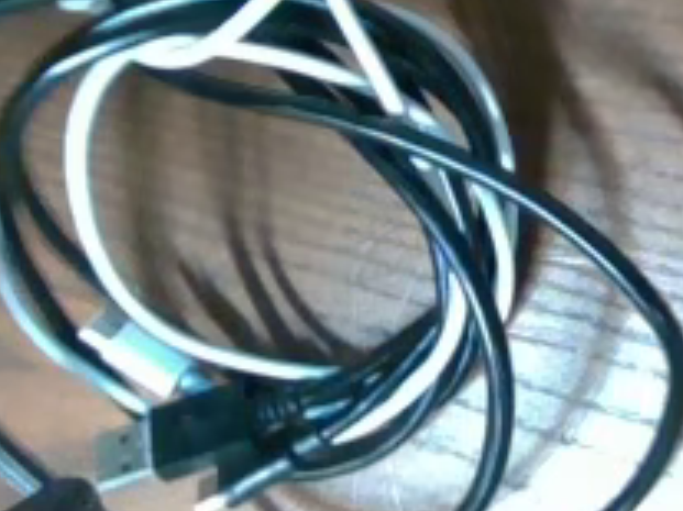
[request] How far does the camera sit from the spot at 265,377? In inches, please.
[reply] roughly 8.9 inches
[request] how far the spot at 285,80 from the spot at 496,70
In inches, please.
[reply] roughly 1.6 inches
[request] Say how far the spot at 334,67 is from the spot at 107,156. In inches, please.
[reply] roughly 3.3 inches
[request] Report the depth value at the spot at 496,70. In inches, please.
[reply] roughly 7.9 inches
[request] Tell me the distance from the viewpoint to the spot at 334,67. In inches, please.
[reply] roughly 7.5 inches
[request] what depth is the spot at 133,440 at
In inches, please.
[reply] roughly 9.1 inches
